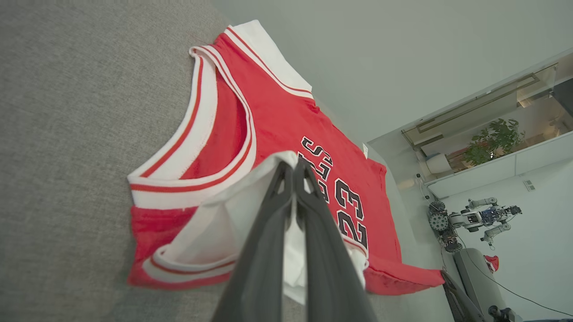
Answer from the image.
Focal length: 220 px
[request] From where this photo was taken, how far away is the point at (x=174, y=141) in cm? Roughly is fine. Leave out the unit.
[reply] 15
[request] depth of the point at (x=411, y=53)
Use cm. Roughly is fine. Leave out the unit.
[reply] 63
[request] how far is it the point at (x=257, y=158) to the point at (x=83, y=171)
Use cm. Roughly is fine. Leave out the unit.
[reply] 12
